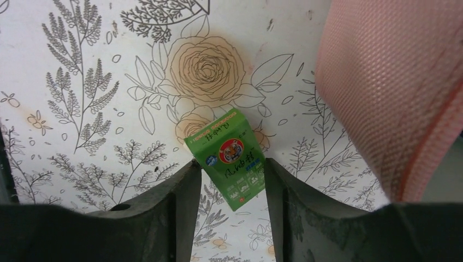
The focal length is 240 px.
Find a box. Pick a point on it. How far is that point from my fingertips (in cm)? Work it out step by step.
Where the fingertips would meet: at (232, 162), depth ≈ 14.9 cm
Box: at (224, 147), depth ≈ 13.1 cm
Ahead = object depth − fingertip depth = 13.1 − 14.9 = -1.8 cm
Right of the fingertips ≈ -0.5 cm
Down from the fingertips ≈ -1.1 cm
Straight-line distance = √(ahead² + right² + down²) = √((-1.8)² + (-0.5)² + (-1.1)²) = 2.2 cm
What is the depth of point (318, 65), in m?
0.114
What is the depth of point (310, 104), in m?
0.138
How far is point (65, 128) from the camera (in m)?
0.146
